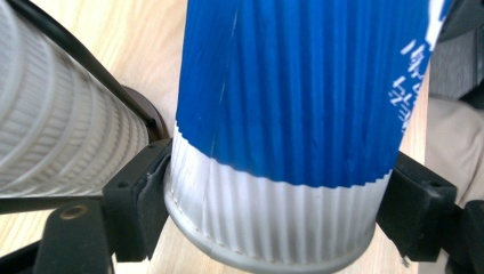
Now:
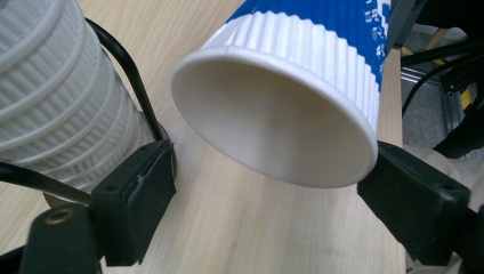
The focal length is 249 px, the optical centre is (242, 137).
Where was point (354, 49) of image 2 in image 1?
moved
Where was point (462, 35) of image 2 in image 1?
out of view
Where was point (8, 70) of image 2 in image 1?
out of view
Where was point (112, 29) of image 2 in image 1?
out of view
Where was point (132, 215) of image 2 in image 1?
on the gripper
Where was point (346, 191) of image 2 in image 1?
hidden
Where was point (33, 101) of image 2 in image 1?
out of view
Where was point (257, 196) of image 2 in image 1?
hidden
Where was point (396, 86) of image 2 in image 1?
hidden
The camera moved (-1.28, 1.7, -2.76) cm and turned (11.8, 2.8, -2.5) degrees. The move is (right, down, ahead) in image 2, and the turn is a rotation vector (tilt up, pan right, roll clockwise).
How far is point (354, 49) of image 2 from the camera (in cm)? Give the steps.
Same point in image 1: it moved, so can't triangulate
Depth by eye ≈ 7.7 cm
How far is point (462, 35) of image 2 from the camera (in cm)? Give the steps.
Same point in image 1: out of view, so can't triangulate
Depth by eye ≈ 120.0 cm
